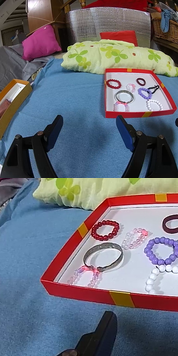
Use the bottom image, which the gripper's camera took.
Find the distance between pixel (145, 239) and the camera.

~32.0 cm

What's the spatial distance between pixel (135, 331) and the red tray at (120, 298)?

~4.1 cm

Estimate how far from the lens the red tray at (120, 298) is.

~22.9 cm

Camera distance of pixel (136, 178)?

~41.2 cm

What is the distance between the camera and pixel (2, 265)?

~43.4 cm

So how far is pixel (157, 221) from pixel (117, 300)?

~19.5 cm

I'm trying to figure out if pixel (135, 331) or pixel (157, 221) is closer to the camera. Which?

pixel (135, 331)

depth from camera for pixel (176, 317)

~20.3 cm

